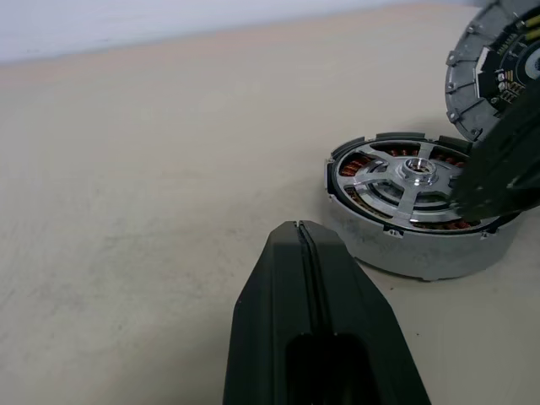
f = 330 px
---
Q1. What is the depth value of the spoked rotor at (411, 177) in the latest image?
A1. 6 in

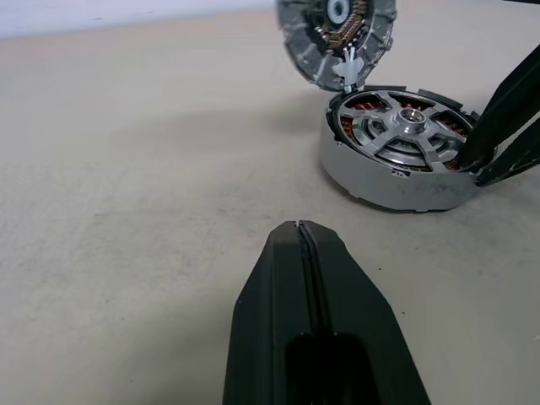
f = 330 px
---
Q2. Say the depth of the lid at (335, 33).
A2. 8 in

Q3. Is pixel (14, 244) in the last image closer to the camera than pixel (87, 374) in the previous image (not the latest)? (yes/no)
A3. No

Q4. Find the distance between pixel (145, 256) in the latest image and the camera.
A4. 6 in

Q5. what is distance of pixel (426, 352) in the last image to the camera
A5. 4 in

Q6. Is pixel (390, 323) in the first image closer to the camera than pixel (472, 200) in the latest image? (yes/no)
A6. Yes

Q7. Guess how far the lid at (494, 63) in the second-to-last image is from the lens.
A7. 6 in

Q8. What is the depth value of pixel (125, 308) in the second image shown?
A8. 5 in

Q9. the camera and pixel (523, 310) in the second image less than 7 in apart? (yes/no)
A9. Yes

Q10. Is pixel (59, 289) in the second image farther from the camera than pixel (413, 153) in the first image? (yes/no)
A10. No

